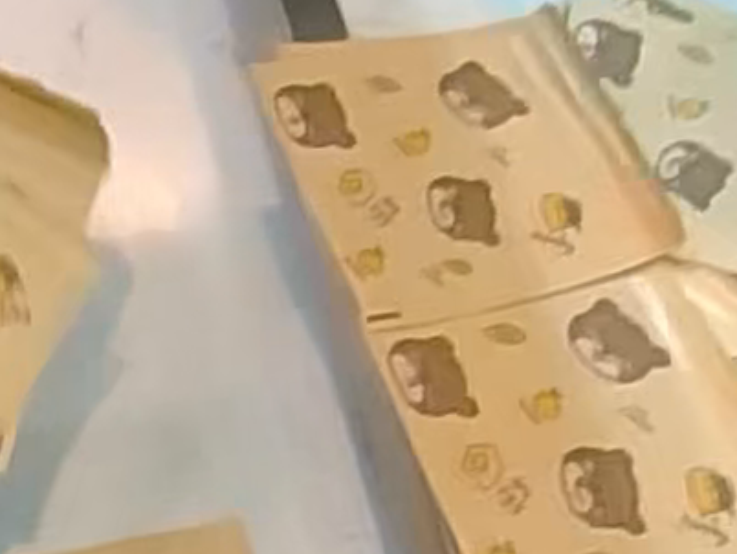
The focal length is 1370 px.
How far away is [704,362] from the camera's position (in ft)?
1.870

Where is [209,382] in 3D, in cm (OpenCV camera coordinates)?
(-7.7, 5.1, 66.3)

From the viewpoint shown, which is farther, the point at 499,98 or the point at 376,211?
the point at 499,98

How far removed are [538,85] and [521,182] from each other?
5.9 cm

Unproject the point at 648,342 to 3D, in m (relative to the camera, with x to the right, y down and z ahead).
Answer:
(0.112, 0.026, 0.571)

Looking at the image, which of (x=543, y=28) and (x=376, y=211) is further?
(x=543, y=28)

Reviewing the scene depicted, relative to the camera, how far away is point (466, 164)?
0.608 metres

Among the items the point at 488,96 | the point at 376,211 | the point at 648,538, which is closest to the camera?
the point at 648,538

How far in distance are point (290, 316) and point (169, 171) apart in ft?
0.442

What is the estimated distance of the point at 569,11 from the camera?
662 mm

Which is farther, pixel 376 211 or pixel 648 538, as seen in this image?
pixel 376 211

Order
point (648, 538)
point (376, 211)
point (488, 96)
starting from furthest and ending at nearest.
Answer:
point (488, 96) > point (376, 211) > point (648, 538)

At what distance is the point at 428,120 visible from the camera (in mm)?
614

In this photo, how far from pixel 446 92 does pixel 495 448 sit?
182 mm

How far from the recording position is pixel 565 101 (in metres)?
0.639

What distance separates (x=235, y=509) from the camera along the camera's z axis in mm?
625

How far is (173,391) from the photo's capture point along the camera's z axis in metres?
0.661

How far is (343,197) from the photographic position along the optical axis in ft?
1.881

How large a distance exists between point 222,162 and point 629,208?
24.7 centimetres

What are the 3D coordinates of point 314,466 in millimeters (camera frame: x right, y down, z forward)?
(-25, 89, 640)

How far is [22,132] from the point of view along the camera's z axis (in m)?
0.555

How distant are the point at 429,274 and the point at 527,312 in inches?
1.66

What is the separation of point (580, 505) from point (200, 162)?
0.334 meters
